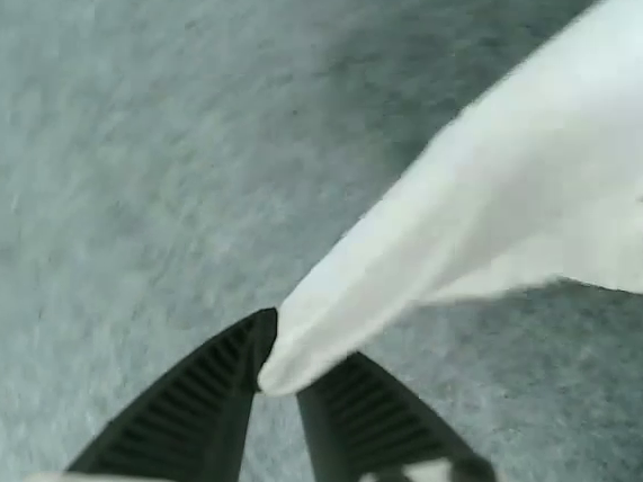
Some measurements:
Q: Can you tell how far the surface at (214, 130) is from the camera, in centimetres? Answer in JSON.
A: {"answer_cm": 24.1}
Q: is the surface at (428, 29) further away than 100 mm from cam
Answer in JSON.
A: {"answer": true}
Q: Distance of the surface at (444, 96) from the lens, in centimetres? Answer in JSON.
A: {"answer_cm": 21.8}
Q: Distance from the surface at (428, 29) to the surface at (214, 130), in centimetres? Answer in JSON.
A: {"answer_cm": 10.6}
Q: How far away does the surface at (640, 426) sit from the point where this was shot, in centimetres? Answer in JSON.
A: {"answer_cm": 21.4}
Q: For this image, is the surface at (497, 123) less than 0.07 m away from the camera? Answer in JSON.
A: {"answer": false}
